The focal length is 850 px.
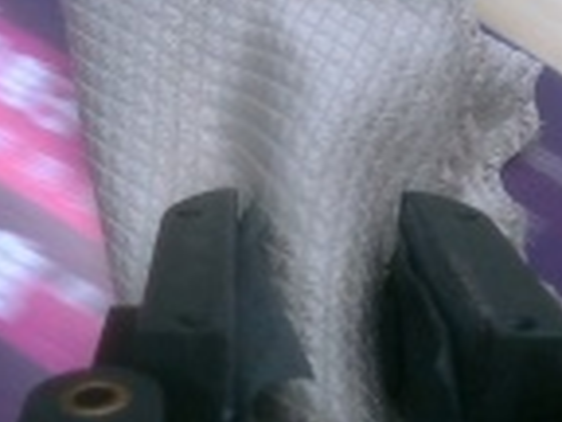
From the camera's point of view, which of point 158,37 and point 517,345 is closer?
point 517,345

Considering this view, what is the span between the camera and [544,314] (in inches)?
2.91

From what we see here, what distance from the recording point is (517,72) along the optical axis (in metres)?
0.119

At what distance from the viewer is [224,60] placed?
103 mm

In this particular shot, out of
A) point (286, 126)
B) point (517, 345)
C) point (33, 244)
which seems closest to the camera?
point (517, 345)

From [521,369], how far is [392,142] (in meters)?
0.033

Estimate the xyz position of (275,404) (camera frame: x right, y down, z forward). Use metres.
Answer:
(-0.001, 0.019, 0.085)

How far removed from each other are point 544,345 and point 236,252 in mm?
32

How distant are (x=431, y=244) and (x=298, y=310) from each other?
1.5cm

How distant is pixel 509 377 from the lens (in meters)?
0.071

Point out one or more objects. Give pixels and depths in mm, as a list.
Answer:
- white cloth [302,68]: 98 mm

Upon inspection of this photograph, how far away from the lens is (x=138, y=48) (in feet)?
0.343

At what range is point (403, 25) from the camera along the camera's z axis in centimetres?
10.1

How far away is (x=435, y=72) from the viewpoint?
9.9 cm

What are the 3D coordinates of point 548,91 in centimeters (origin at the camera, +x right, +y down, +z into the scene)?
(4.3, -1.9, 13.9)

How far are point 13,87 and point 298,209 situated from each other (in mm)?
59

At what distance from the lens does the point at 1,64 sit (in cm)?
12.9
